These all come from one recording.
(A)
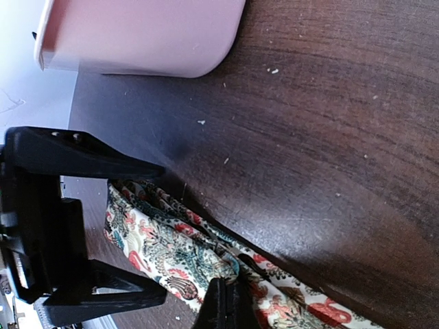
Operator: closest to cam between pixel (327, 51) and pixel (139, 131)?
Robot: pixel (327, 51)
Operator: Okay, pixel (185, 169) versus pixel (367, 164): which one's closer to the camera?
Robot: pixel (367, 164)
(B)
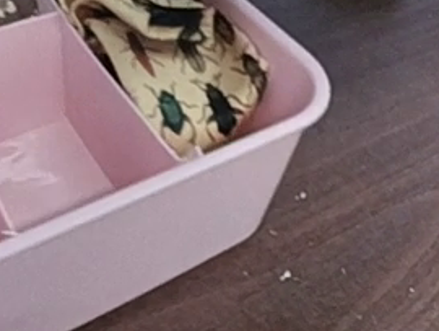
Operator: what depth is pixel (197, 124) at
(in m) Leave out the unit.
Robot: 0.211
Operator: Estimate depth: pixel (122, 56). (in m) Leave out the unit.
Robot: 0.211
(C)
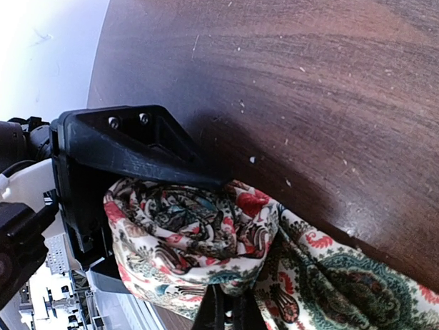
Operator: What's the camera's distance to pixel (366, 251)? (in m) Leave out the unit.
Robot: 0.068
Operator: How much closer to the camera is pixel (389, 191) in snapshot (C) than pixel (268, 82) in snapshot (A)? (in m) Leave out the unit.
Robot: 0.030
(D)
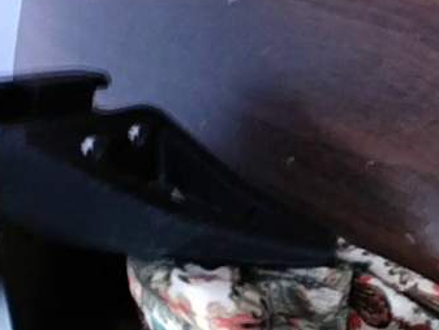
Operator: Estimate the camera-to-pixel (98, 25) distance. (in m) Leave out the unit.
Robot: 0.257
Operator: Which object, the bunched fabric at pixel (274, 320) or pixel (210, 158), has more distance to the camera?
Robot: pixel (210, 158)
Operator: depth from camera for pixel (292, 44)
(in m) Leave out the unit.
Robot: 0.121
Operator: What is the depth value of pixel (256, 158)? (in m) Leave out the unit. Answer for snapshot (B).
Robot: 0.183
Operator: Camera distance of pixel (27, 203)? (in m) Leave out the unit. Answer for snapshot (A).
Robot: 0.094
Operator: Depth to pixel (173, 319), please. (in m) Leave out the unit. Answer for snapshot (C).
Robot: 0.181
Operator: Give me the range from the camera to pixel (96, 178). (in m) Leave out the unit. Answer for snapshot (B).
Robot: 0.254
